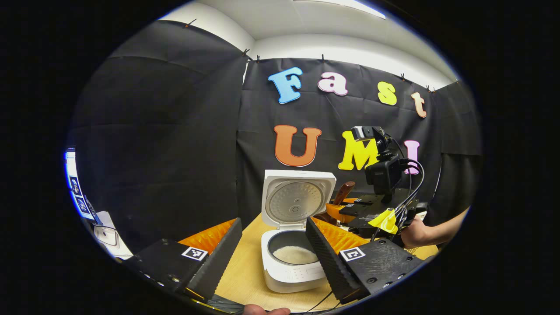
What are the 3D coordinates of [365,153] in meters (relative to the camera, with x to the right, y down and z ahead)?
(0.568, -0.046, 0.788)

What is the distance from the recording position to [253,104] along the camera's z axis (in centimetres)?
90.0

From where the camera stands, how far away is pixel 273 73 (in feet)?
2.856

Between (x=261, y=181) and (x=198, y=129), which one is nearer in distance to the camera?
(x=198, y=129)

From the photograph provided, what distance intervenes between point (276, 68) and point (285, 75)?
121mm

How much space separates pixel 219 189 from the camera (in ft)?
2.638

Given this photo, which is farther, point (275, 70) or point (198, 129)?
point (275, 70)

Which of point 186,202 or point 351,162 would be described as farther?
point 351,162

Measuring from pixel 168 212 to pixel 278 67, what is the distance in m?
1.314

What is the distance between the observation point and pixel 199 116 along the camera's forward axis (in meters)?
0.645

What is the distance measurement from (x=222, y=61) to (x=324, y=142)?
37.33 inches

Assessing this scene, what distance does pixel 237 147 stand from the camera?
3.020 feet

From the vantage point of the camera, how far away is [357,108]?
0.771m

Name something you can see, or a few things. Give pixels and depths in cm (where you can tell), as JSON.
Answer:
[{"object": "wooden table", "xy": [245, 271]}, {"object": "rice cooker", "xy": [292, 245], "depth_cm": 43.8}]

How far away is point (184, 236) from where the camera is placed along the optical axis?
55.6 cm

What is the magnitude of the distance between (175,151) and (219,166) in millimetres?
304

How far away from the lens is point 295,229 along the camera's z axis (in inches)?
18.13

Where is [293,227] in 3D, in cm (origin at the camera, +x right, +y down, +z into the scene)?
(5.2, 28.7, 45.9)
